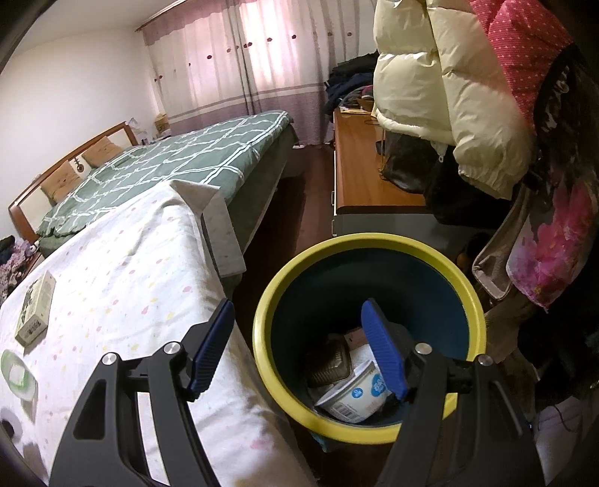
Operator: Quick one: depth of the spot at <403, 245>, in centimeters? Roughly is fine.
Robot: 27 cm.
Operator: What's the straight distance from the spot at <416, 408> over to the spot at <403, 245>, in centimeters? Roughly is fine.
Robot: 25 cm.
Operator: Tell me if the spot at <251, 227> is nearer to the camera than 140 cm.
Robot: Yep.
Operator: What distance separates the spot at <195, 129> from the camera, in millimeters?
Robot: 2675 mm.
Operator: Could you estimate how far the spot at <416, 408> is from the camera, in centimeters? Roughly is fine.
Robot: 4 cm.
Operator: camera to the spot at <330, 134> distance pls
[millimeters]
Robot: 2544 mm.
